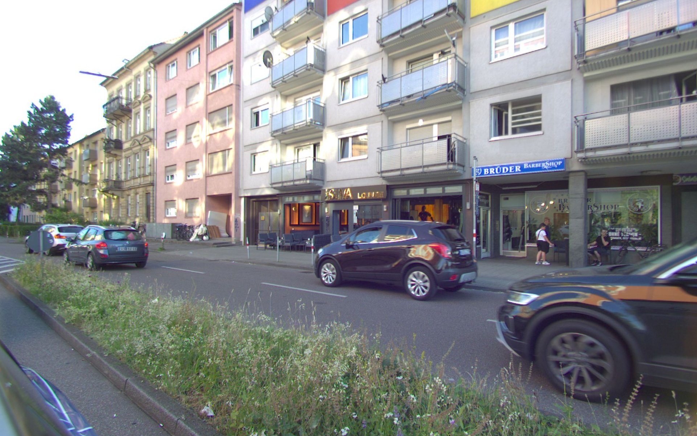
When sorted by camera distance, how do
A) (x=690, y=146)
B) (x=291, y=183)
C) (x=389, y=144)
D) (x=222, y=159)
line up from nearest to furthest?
1. (x=690, y=146)
2. (x=389, y=144)
3. (x=291, y=183)
4. (x=222, y=159)

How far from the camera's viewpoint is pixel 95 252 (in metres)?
11.2

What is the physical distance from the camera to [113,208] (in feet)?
128

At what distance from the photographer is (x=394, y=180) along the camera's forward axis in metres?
16.0

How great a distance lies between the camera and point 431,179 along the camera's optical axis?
586 inches

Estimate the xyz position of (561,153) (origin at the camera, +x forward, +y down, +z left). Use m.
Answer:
(11.91, -2.04, -6.94)

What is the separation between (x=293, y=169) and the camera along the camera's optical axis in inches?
742

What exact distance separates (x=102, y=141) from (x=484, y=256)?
42.4m

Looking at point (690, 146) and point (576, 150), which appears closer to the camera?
point (690, 146)

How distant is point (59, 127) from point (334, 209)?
128 ft

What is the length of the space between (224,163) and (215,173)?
1296 mm

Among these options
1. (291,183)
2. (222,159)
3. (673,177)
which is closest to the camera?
(673,177)

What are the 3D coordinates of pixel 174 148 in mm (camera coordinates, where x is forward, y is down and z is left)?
(29969, -5627, 14491)

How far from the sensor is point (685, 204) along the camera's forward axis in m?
12.2

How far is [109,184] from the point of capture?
1433 inches

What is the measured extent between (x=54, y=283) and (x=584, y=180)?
1431 centimetres

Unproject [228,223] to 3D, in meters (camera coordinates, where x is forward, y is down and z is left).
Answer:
(27.25, 0.42, 9.05)

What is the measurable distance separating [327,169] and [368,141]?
2764mm

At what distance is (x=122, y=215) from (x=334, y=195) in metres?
30.0

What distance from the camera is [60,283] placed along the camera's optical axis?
7.08 metres

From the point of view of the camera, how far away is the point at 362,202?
689 inches

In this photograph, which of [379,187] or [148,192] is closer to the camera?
[379,187]

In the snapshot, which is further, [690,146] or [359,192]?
[359,192]
